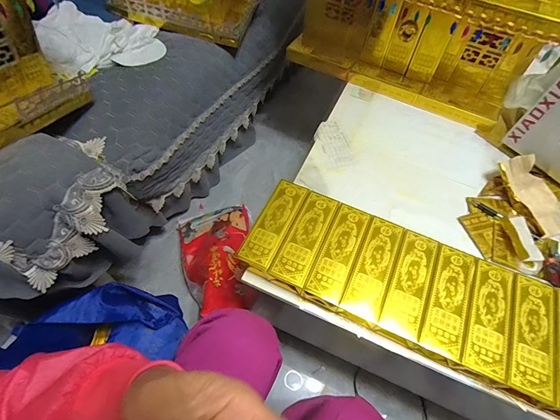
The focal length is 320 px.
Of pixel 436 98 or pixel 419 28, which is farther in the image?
pixel 436 98

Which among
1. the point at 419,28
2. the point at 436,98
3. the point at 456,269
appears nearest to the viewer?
the point at 456,269

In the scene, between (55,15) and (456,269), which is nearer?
(456,269)

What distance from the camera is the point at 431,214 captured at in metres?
0.65

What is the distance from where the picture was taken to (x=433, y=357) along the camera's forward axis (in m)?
0.50

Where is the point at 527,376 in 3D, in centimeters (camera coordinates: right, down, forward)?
(35.8, 24.1, 46.1)

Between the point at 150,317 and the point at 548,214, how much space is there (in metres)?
0.90

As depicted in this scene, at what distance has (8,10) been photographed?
55.0 centimetres

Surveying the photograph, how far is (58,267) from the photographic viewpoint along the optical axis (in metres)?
0.59

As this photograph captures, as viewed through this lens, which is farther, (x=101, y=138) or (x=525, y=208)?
(x=101, y=138)

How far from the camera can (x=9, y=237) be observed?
539 mm

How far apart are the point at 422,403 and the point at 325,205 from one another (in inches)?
23.15

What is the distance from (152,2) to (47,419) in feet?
3.25

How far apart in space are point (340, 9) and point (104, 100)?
0.64 meters

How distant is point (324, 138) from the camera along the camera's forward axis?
2.499 feet

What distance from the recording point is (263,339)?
456 millimetres

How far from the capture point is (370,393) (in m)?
0.80

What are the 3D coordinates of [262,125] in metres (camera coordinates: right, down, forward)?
(-0.071, -0.340, 1.278)

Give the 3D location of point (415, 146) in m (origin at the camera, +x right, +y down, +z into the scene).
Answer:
(0.321, -0.149, 0.752)

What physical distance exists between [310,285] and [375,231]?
0.532ft

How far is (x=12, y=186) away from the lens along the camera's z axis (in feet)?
1.80

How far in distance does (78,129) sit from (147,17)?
384mm

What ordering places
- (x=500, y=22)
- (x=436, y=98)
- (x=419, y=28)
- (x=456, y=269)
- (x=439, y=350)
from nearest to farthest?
(x=439, y=350) → (x=456, y=269) → (x=500, y=22) → (x=419, y=28) → (x=436, y=98)
